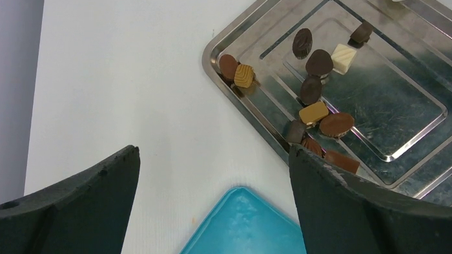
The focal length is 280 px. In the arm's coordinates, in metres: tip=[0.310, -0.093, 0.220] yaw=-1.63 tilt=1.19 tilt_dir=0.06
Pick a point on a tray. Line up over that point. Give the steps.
Tray: at (410, 88)
Going straight down, the gripper lands at: (262, 176)
Gap right in the picture ≈ 0.175 m
Gap up in the picture ≈ 0.094 m
Picture right, in the arm's axes = (cos(yaw), sin(yaw)) = (cos(-1.63), sin(-1.63)) = (-0.059, -0.998)
Picture up, in the arm's axes = (-sin(yaw), cos(yaw)) = (0.998, -0.059)
Move = gap right × picture right + gap up × picture up = 0.175 × (-0.059, -0.998) + 0.094 × (0.998, -0.059) = (0.083, -0.180) m
Goal = tip + move = (0.310, -0.093) + (0.083, -0.180) = (0.393, -0.273) m
Distance to move = √(0.083² + (-0.180)²) = 0.198 m
Lined up already (within 0.02 m)? 0.198 ≥ 0.02, so no
